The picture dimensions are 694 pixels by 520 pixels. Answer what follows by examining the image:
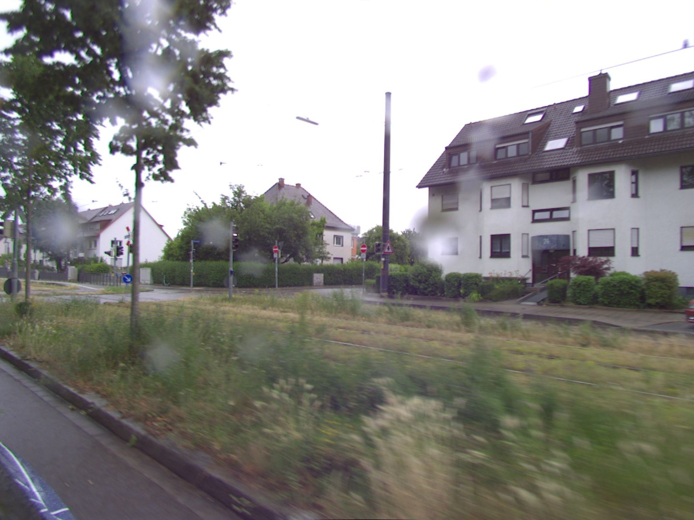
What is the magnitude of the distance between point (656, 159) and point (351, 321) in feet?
57.2

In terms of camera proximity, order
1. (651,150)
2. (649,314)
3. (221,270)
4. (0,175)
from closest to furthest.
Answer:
(0,175) → (649,314) → (651,150) → (221,270)

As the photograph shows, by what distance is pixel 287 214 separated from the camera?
36.1 meters

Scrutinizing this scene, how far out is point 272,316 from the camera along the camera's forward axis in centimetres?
1397

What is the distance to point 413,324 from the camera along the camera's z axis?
11.8 m

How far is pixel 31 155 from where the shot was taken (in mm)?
10590

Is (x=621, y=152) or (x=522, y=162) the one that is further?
(x=522, y=162)

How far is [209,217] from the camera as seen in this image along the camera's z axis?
34064mm

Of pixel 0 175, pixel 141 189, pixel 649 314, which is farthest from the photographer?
pixel 649 314

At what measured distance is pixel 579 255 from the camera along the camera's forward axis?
19.8 meters

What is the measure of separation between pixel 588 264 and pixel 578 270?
0.58 m

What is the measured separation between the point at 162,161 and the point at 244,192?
1293 inches

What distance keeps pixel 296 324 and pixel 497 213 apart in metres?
16.5

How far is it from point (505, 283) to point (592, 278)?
6.04 metres

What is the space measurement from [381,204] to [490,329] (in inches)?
560

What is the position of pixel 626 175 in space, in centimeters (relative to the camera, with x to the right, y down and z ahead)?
(1331, -392, 1998)

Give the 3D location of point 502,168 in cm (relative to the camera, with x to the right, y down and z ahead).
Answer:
(890, -506, 2423)

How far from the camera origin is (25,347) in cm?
729

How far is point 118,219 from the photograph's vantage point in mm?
69830

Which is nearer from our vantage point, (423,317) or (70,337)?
(70,337)

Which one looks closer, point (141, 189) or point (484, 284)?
point (141, 189)

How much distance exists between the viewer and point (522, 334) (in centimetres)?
979

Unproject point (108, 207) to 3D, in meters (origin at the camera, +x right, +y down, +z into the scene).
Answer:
(-42.96, -9.15, 80.31)
